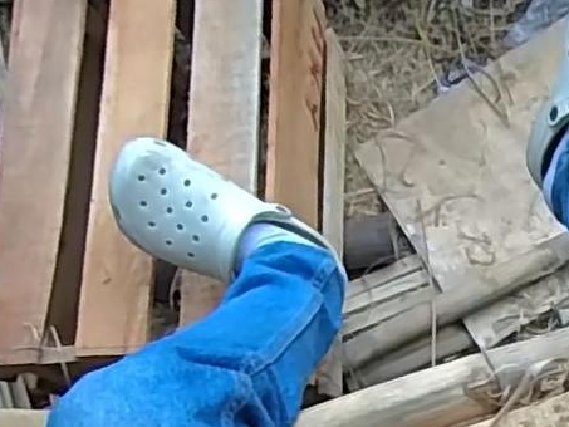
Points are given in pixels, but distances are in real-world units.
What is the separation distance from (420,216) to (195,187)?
1.816ft

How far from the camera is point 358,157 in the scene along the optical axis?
1297 mm

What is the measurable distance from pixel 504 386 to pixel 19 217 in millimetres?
687

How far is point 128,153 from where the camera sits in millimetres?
779

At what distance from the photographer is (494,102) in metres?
1.273

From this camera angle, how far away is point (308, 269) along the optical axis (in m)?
0.723

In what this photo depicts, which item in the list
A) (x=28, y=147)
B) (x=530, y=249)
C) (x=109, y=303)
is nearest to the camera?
(x=109, y=303)

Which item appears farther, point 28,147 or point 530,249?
point 530,249

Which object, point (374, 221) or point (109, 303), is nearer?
point (109, 303)

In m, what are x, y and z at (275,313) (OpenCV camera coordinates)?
(-0.004, 0.081, 0.618)

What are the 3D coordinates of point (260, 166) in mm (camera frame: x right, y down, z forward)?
(-21, -52, 944)

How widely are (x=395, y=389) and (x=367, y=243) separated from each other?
691mm

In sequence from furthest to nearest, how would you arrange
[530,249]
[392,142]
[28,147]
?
1. [392,142]
2. [530,249]
3. [28,147]

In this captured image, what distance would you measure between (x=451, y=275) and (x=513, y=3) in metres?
0.503

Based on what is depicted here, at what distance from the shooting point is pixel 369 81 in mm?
1331

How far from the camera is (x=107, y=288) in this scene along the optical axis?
0.934 meters

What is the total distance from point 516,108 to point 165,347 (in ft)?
3.142

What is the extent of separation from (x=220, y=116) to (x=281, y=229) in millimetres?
236

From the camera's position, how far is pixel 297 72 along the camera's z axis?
1.073 meters

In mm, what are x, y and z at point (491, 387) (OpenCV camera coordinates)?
(142, 118, 500)

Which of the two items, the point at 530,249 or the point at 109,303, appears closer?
the point at 109,303

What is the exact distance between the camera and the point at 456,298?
113.1 cm

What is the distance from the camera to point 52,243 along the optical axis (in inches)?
38.17
